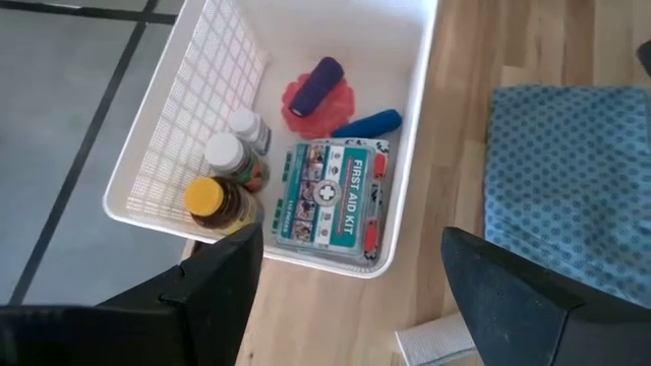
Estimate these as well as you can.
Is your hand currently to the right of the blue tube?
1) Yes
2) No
2)
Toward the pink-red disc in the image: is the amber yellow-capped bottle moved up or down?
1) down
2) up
2)
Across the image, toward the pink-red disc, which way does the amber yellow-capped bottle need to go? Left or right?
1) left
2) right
2)
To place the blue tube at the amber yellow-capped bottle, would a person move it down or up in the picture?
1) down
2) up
1)
